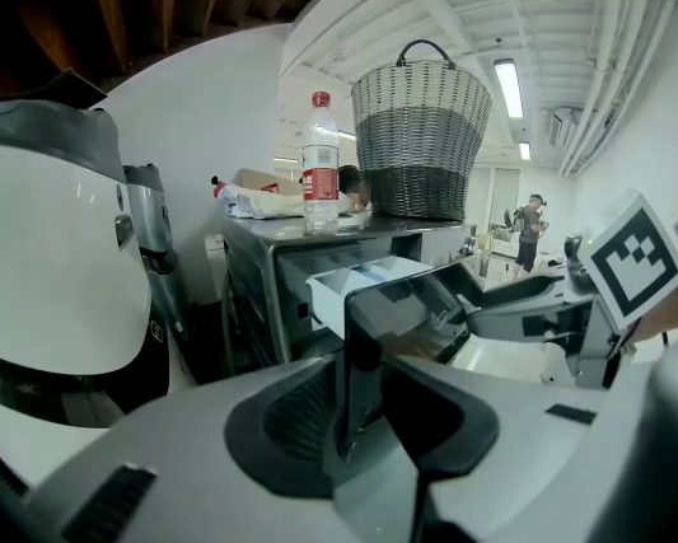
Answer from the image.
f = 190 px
Q1. In this image, is the spot at (438, 151) over 200 mm away from the camera?
A1. yes

Q2. In this image, is the spot at (294, 215) over 570 mm away from the camera?
A2. no

Q3. In this image, is the spot at (417, 174) over 1000 mm away from the camera?
A3. no

Q4. In this image, is the spot at (193, 302) over 2000 mm away from the camera?
A4. no

Q5. In this image, is the spot at (369, 126) over 300 mm away from the camera?
A5. yes

Q6. In this image, is the spot at (281, 332) over 340 mm away from the camera?
A6. no

Q7. Tell me the distance between the camera and the spot at (514, 122).
A7. about 1726 mm

Q8. Distance between the spot at (417, 174) and the spot at (193, 302) please
A8. about 1551 mm

